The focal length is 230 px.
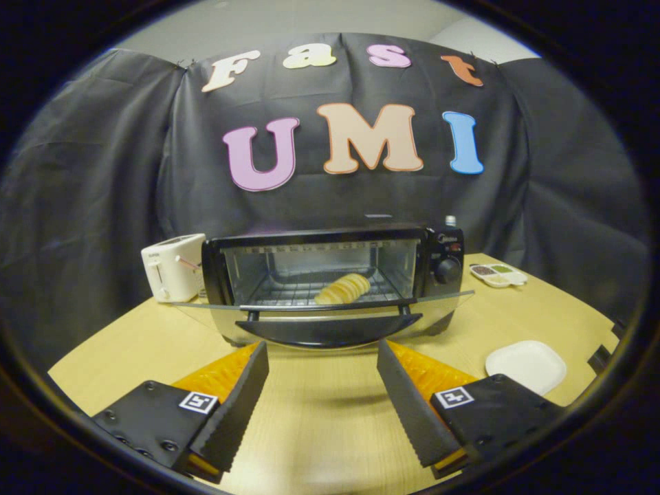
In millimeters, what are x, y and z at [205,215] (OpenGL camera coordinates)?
(-485, 148, -776)

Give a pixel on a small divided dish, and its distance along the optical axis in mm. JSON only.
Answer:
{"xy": [498, 274], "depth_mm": 481}

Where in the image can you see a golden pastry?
(344, 289)

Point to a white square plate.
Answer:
(528, 364)

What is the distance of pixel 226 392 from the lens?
7.3cm

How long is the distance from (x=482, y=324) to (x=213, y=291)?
43.8 cm

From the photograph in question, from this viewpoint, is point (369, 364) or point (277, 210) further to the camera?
point (277, 210)

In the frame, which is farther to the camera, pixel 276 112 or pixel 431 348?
pixel 276 112

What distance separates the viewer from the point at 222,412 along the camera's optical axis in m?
0.056

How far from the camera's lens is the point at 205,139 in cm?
68.7

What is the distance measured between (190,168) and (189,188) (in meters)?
0.095

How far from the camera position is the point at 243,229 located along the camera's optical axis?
79.3cm

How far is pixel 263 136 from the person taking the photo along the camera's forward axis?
2.275ft

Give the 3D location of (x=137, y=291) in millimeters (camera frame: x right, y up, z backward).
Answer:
(-822, -204, -682)

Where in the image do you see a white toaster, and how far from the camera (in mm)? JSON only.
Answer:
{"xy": [174, 267], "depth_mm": 424}

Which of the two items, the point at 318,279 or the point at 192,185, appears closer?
the point at 318,279

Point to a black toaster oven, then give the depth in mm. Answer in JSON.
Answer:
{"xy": [436, 258], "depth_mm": 260}

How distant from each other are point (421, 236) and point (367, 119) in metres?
0.657

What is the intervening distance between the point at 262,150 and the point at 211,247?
629 mm

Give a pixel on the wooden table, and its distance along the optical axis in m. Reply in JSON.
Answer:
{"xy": [320, 412], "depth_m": 0.187}

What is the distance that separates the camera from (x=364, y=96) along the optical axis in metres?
0.643

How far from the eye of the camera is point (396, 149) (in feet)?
2.301

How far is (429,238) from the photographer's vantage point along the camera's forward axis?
10.05 inches
